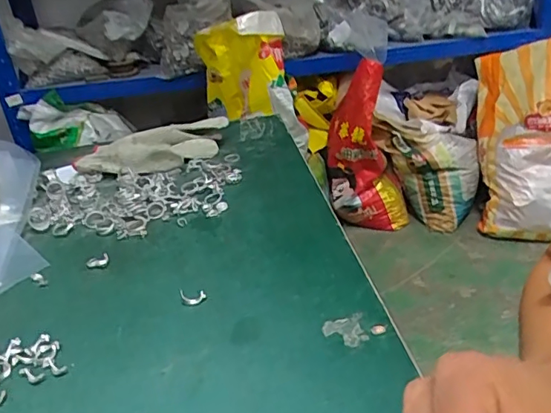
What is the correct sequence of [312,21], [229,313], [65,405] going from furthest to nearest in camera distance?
[312,21] > [229,313] > [65,405]

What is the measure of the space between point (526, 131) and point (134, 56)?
132.6 cm

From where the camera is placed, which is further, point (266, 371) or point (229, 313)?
point (229, 313)

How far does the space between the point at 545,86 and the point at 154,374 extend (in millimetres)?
1686

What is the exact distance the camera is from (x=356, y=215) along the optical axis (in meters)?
1.854

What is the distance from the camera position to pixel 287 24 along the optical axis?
5.892ft

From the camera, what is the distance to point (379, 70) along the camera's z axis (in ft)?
5.605

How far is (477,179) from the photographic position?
1.847 metres

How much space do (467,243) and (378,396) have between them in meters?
1.606

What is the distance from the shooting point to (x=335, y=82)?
195.7 cm

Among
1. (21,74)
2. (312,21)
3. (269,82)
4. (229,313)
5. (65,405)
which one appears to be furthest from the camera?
(312,21)

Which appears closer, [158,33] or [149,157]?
[149,157]

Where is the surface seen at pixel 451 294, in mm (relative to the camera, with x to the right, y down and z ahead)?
(530, 265, 1521)

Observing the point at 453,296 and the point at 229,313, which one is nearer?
the point at 229,313

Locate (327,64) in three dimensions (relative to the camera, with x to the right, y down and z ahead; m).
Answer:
(0.199, -0.547, 1.955)

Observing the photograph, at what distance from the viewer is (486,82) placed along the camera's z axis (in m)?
1.833

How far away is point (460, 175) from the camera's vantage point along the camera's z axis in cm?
181.3

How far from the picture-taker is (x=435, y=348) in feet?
4.352

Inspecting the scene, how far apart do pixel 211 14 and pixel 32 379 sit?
154.7cm

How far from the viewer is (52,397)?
13.67 inches

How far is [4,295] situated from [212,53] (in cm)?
128.8

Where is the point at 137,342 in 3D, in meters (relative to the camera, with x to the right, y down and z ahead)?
(-0.107, 0.105, 0.389)

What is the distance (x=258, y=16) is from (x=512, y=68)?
0.894 meters
